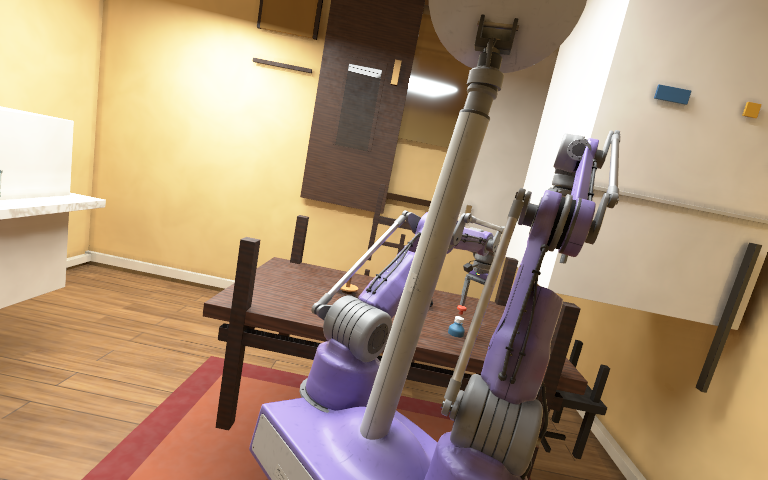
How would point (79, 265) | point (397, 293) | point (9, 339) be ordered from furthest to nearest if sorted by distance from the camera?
point (79, 265)
point (9, 339)
point (397, 293)

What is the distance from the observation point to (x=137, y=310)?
2838mm

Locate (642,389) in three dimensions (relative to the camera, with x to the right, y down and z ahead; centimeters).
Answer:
(138.3, 80.0, 208.6)

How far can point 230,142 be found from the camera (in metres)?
3.253

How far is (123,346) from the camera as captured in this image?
2.360 m

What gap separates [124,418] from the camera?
1.799 metres

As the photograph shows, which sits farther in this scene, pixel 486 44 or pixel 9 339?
pixel 9 339

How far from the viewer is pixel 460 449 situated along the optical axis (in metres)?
0.590

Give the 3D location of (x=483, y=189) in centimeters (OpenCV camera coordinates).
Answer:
(79.9, -40.5, 313.2)

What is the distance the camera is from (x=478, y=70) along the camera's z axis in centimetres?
63.0

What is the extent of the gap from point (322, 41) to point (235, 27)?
703 mm

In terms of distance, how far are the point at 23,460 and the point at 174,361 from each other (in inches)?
33.09

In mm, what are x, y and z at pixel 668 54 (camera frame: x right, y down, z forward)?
(1027, -670, 1409)

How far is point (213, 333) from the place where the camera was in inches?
107.36

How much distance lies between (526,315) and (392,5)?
3003 millimetres

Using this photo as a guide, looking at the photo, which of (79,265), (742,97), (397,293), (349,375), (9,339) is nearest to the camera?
(349,375)

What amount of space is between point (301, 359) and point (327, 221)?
3.922 ft

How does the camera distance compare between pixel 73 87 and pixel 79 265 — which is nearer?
pixel 73 87

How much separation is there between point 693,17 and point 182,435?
2.620m

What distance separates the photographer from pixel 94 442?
163.6 cm

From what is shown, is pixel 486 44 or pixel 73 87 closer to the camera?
pixel 486 44

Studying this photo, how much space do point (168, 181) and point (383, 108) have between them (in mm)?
1933

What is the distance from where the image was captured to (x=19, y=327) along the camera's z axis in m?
2.342
